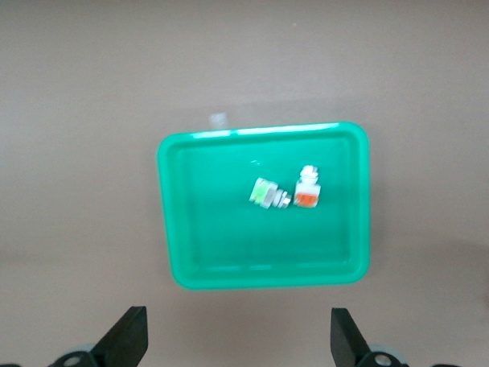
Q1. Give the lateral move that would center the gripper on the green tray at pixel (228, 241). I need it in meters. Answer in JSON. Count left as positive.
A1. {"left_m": 0.046}

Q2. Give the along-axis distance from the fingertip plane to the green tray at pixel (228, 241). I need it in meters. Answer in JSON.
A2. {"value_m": 0.376}

